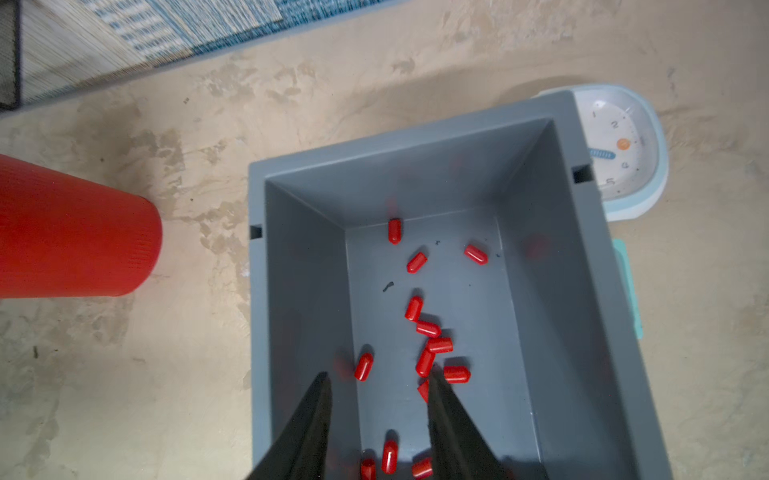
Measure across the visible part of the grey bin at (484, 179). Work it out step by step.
Real size ≈ 15.7 cm
Edge pixels: (252, 368), (621, 283)
Size in the image = sqrt((621 - 252)^2 + (368 - 283)^2) = 379 px
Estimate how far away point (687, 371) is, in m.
0.182
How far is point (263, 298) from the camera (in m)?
0.132
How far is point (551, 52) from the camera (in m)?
0.244
